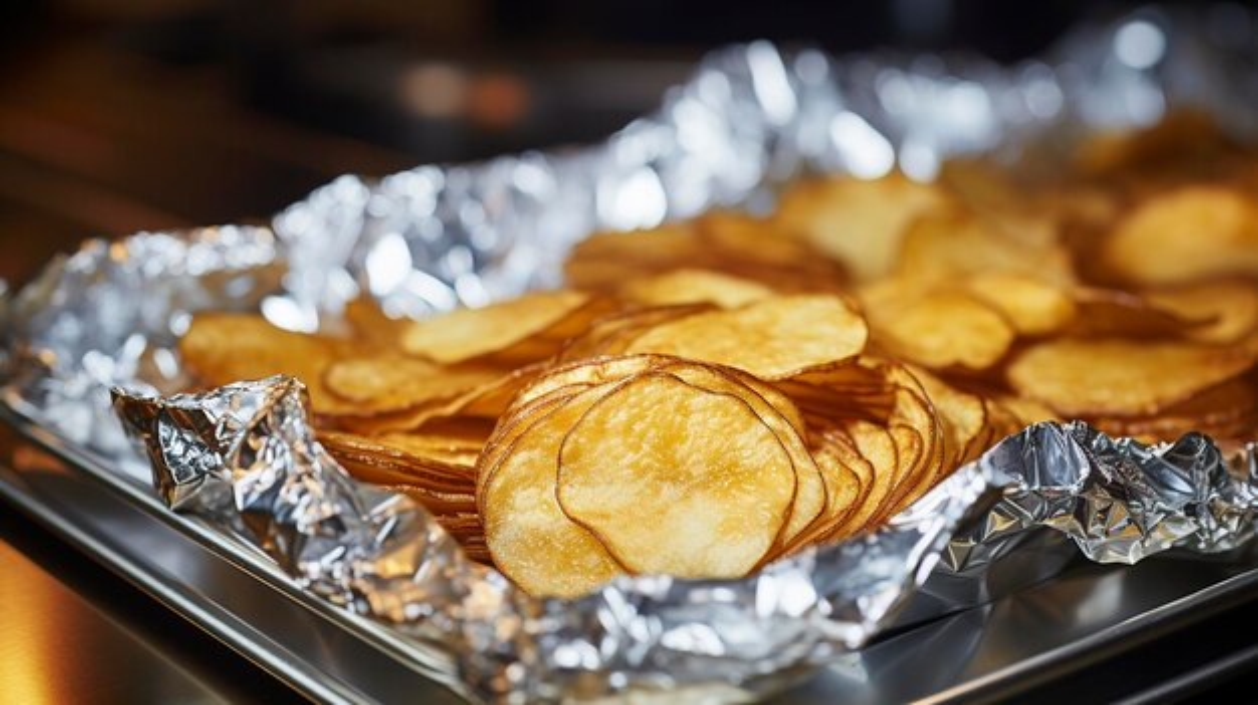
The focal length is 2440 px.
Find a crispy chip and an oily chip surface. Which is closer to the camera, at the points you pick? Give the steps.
Crispy chip: pixel (764, 336), depth ~ 61.2 cm
Oily chip surface: pixel (676, 479), depth ~ 55.1 cm
Depths: 55.1 < 61.2
Closer: oily chip surface
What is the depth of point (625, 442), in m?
0.55
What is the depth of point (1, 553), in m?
0.61
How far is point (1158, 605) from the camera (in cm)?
56.5
